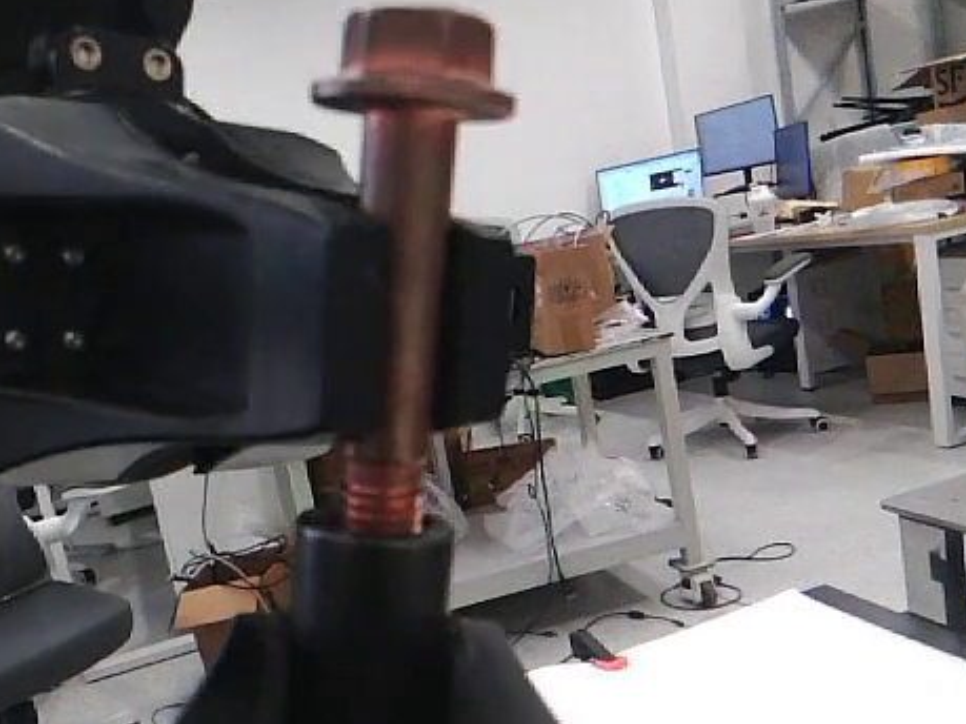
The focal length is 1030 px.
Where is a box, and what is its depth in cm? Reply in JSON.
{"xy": [575, 276], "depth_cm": 246.7}
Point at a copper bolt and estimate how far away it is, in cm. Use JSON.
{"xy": [417, 76], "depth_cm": 9.4}
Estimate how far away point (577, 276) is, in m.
2.467
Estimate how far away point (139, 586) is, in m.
3.304
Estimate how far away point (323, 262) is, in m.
0.100
